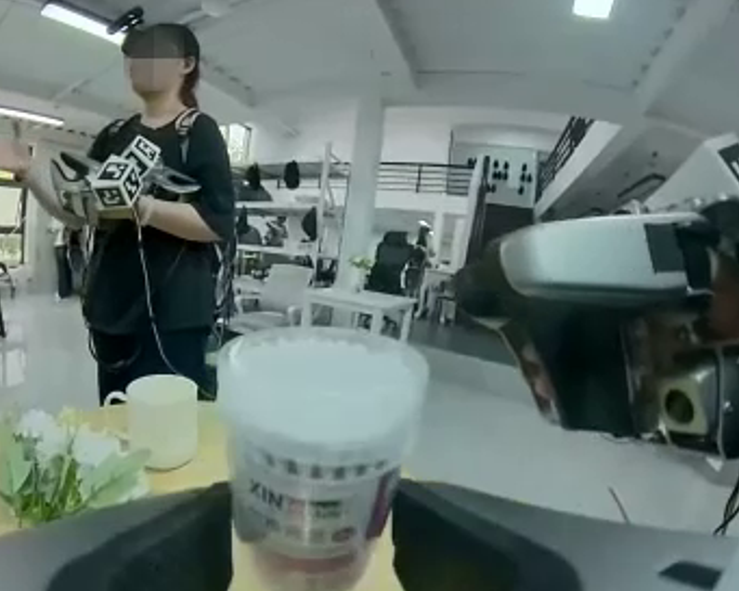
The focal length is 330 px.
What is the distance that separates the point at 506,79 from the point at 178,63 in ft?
9.727

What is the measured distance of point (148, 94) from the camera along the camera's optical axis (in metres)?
0.664

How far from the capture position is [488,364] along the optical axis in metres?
3.076

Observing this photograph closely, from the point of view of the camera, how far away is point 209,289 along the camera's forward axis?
0.732 meters

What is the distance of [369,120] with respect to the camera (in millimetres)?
3058

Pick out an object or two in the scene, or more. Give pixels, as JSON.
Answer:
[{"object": "container", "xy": [319, 416]}]

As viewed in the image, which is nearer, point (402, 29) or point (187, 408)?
point (187, 408)

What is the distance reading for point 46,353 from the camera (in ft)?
6.025

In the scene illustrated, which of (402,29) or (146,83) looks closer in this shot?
(146,83)

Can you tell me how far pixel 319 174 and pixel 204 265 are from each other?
2.497m

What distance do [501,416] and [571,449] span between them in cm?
57.9

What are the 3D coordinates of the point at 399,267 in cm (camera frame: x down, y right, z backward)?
(-31.7, 34.3, -371.5)

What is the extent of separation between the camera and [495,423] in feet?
7.667

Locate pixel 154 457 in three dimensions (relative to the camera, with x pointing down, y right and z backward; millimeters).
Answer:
(175, -225, -275)

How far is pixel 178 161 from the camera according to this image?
0.650m

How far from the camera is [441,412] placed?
2.386 metres

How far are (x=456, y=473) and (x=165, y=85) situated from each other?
2036 millimetres
